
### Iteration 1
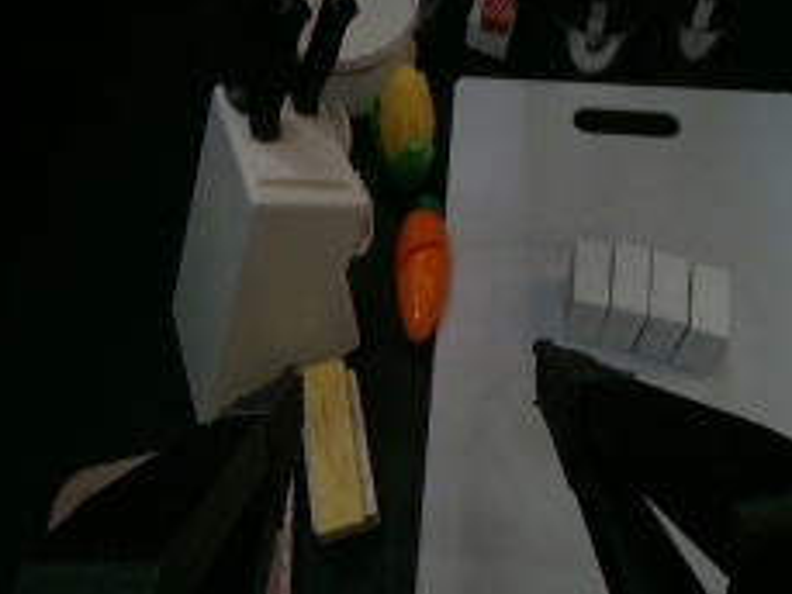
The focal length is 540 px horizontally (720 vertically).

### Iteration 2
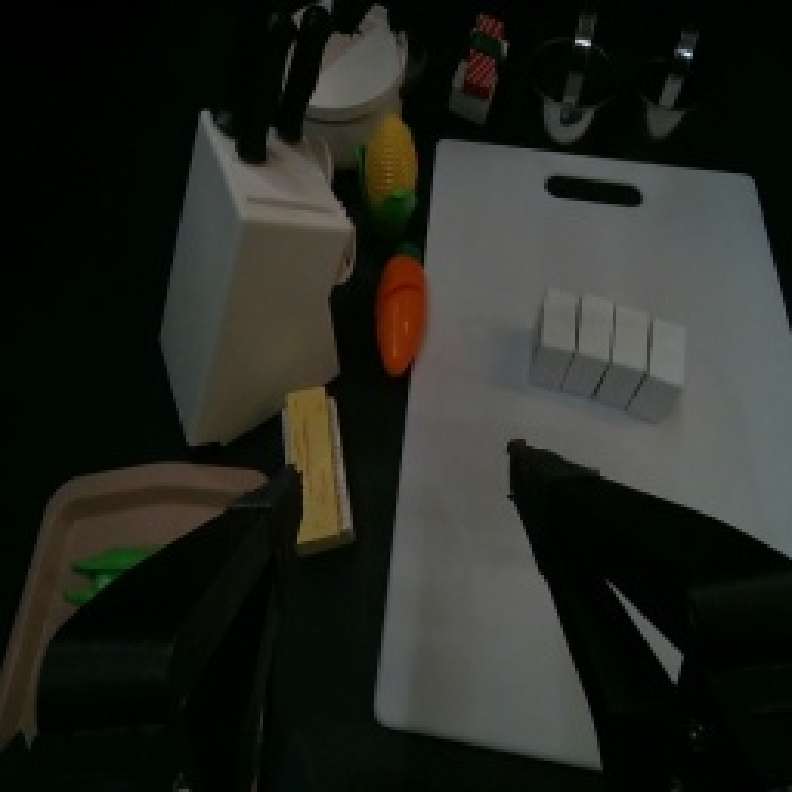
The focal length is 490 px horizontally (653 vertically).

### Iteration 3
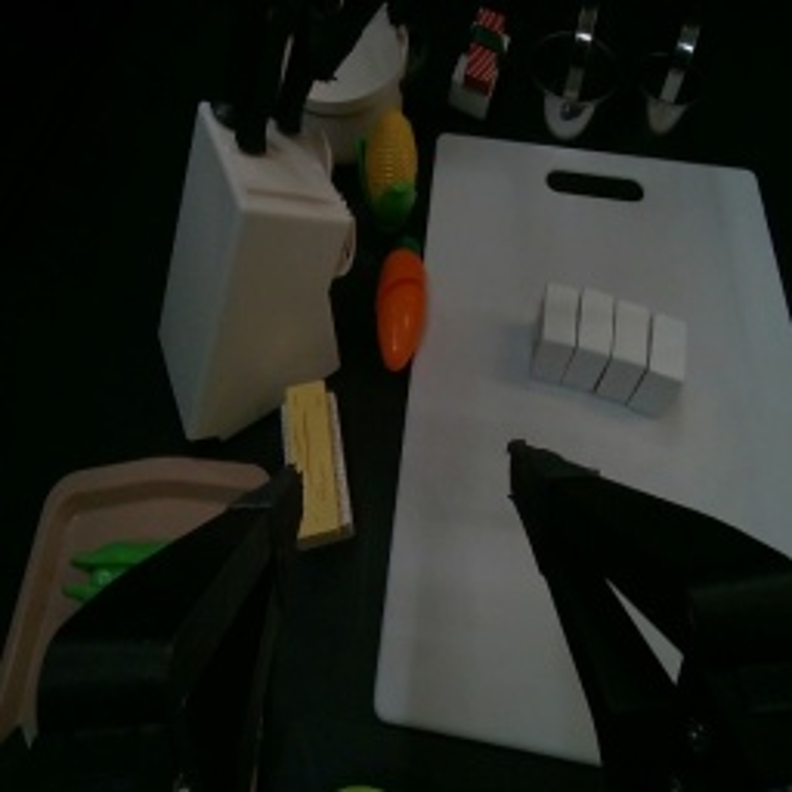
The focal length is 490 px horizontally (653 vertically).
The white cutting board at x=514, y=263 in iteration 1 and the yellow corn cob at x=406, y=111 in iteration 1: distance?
It's about 107 mm.

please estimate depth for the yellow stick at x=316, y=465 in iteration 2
Close to 282 mm.

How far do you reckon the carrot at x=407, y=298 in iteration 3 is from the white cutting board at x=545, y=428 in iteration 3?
roughly 113 mm

